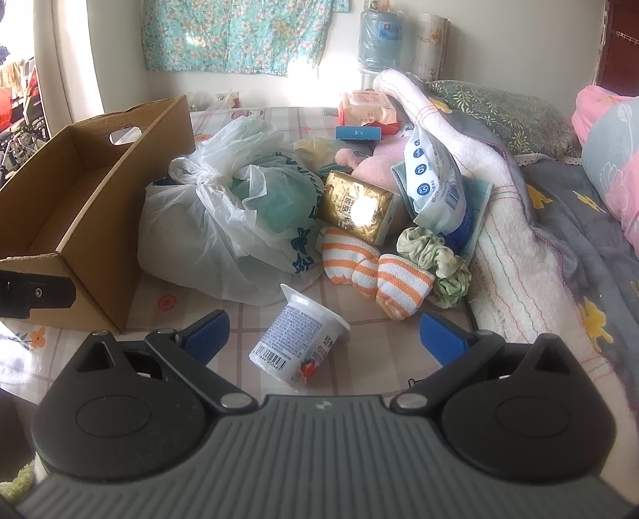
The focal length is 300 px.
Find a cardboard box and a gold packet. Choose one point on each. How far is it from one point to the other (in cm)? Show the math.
Cardboard box: at (72, 206), depth ~ 38.8 cm
Gold packet: at (360, 208), depth ~ 28.6 cm
Gap across the image ~ 48.5 cm
Depth gap = 38.8 - 28.6 = 10.2 cm
Distance = sqrt(gap across the image**2 + depth gap**2) = sqrt(48.5**2 + 10.2**2) = 49.6 cm
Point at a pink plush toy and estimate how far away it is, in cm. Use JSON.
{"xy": [374, 170], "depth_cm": 31.6}
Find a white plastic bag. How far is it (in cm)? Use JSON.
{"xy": [203, 238], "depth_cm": 26.0}
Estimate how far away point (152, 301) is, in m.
0.273
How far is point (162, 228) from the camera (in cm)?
25.6
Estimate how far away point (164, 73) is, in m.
1.660
